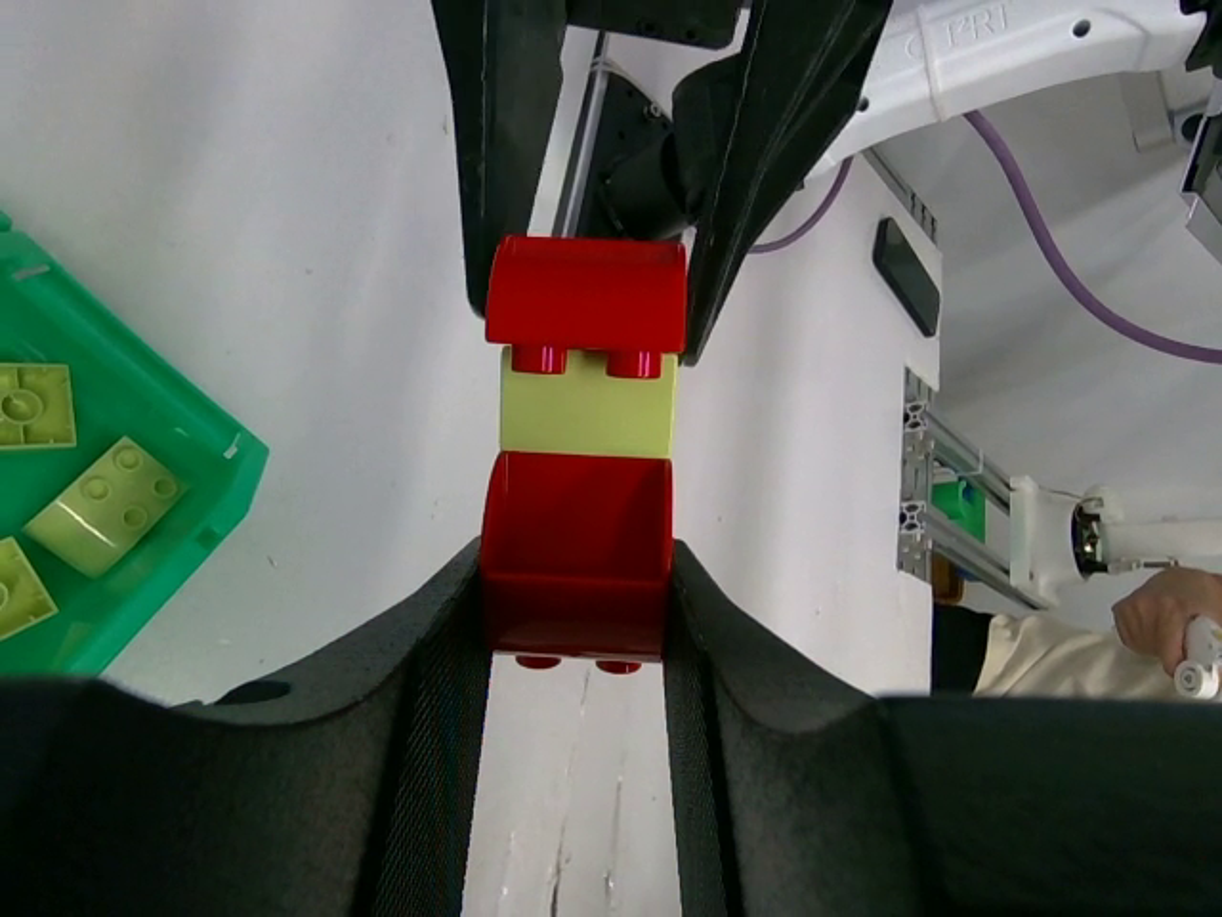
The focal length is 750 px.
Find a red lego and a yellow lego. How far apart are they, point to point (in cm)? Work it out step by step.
Red lego: pixel (575, 553), depth ≈ 12.3 cm
Yellow lego: pixel (583, 411), depth ≈ 12.8 cm
Gap in the image plane ≈ 2.4 cm
Depth gap = 12.8 - 12.3 = 0.5 cm
Distance = √(gap in the image plane² + depth gap²) = √(2.4² + 0.5²) = 2.5 cm
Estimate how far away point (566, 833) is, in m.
0.447
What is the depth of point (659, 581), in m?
0.120
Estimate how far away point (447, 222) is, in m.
0.443
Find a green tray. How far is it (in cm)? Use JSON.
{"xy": [128, 392], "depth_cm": 28.4}
